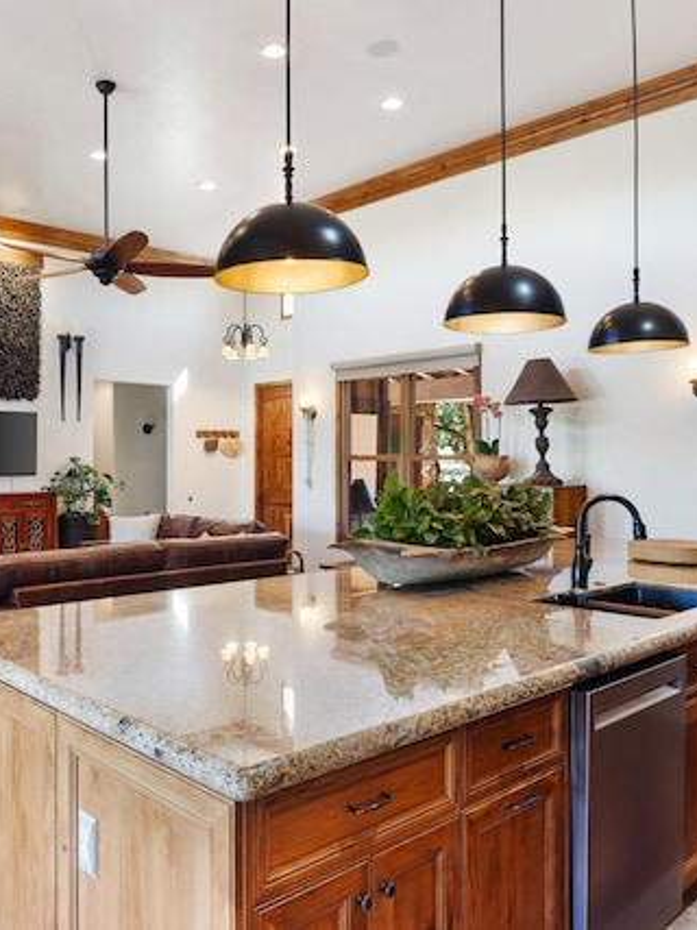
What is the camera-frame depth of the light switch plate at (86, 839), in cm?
150.6
